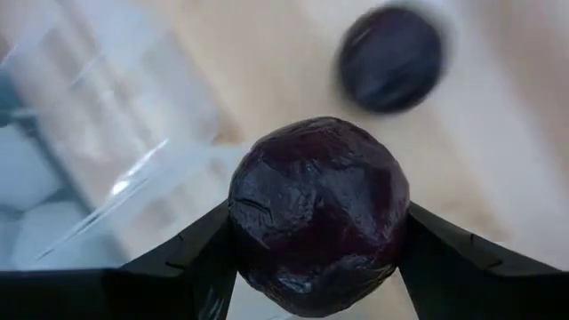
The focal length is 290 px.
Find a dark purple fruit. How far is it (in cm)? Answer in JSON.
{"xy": [318, 191], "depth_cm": 7.6}
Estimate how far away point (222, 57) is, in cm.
23.1
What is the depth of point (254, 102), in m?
0.232
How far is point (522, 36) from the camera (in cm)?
17.9
